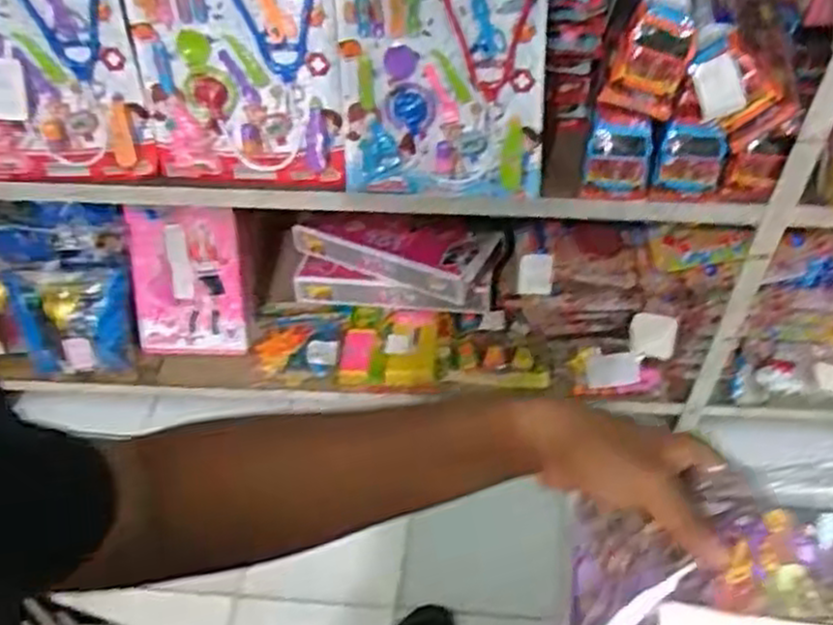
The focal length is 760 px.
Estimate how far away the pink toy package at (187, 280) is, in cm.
154.4
